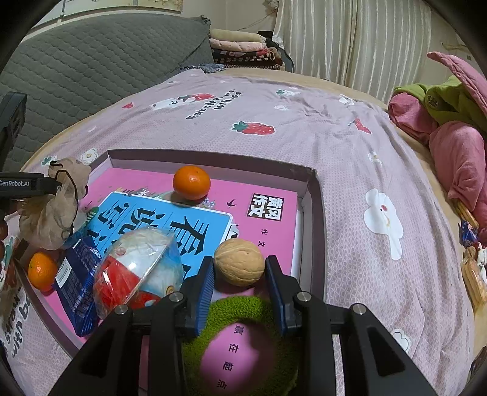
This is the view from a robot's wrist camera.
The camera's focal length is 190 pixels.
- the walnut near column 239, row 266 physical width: 1.2 inches
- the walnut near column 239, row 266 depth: 3.9 inches
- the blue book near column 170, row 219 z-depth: 6.6 inches
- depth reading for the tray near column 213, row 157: 7.9 inches
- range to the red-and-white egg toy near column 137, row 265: 3.3 inches
